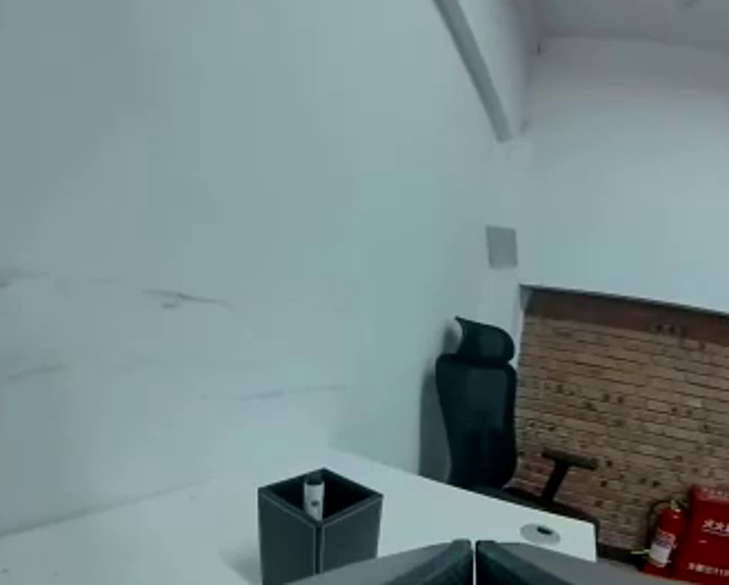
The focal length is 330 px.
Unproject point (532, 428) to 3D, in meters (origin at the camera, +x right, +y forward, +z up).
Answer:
(0.870, 1.512, -0.703)

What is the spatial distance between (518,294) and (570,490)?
1103mm

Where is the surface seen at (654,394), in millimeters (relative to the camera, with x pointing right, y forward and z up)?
(1409, 1190, -444)

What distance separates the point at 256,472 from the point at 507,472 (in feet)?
3.468

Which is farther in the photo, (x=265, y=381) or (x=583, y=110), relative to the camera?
(x=583, y=110)

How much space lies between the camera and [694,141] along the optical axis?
120.1 centimetres

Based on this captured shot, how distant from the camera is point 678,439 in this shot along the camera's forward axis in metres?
1.057

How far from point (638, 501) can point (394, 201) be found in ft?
5.934

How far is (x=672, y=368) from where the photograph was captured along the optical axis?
3.833ft

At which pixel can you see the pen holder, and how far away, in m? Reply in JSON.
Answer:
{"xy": [316, 530], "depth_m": 0.238}

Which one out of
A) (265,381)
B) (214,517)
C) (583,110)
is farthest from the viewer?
(583,110)

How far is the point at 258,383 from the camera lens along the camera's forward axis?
0.605 meters

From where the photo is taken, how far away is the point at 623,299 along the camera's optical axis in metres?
1.340

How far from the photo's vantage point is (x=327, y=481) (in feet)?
1.067

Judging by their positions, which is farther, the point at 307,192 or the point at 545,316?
the point at 545,316

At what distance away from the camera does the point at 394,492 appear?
52.2 centimetres

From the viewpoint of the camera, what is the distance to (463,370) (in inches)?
46.12

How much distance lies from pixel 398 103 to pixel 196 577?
104.5cm
